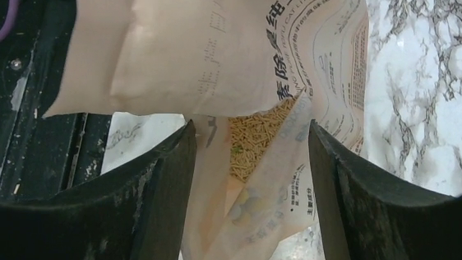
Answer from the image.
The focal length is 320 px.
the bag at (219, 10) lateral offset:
left 0.7 centimetres
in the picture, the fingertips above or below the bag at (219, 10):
below
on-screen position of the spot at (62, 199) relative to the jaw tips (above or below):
below
